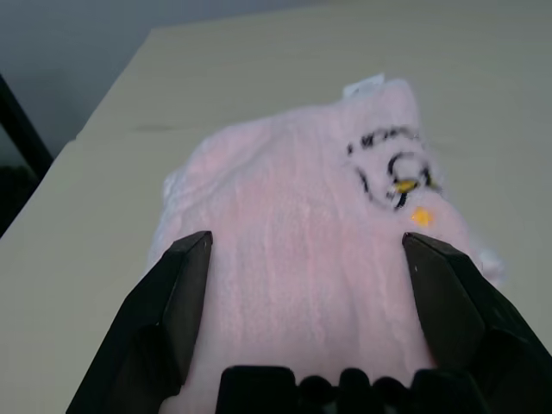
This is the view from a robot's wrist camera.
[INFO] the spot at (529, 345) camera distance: 82 millimetres
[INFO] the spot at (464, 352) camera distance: 96 millimetres
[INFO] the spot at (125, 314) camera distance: 92 millimetres
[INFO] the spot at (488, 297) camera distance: 98 millimetres
